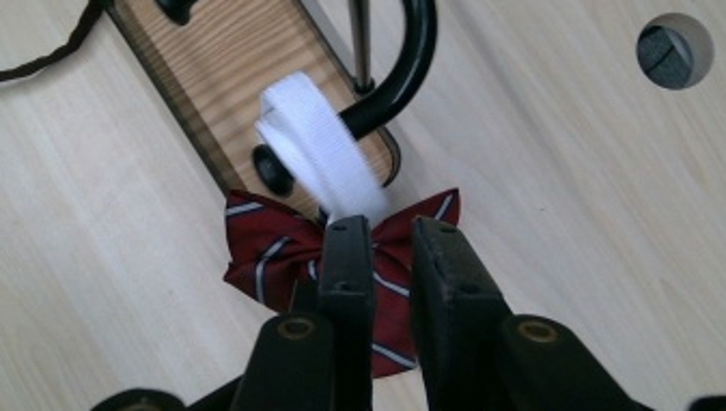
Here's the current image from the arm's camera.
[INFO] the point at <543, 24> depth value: 12.1 in
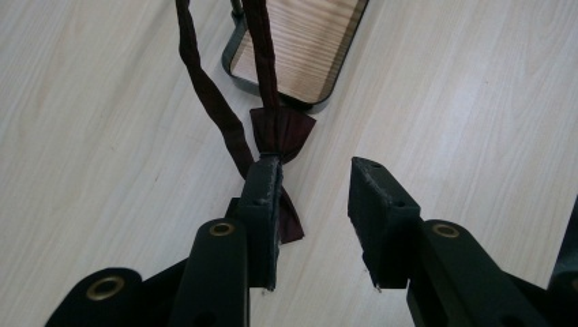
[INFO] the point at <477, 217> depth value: 9.9 in
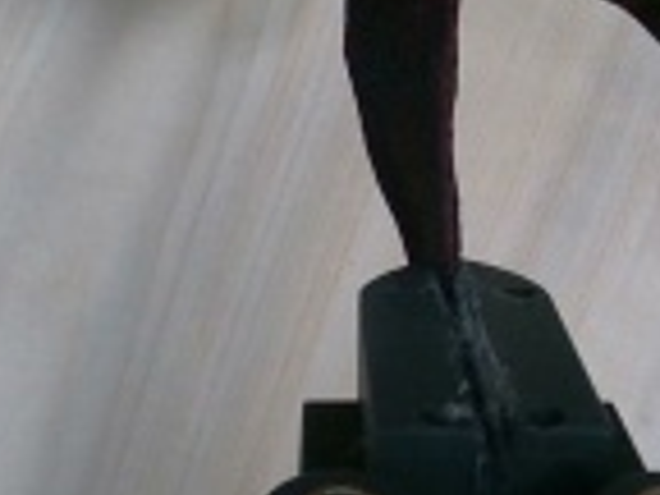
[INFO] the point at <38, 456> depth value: 7.9 in
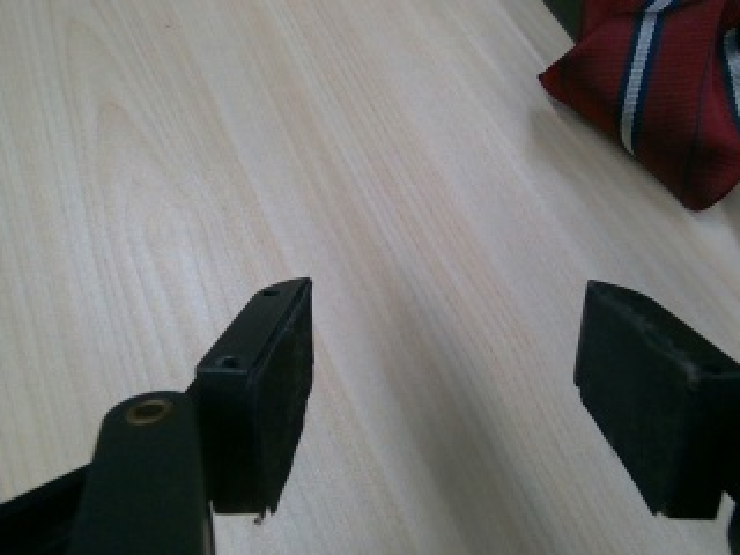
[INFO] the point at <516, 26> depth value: 7.0 in
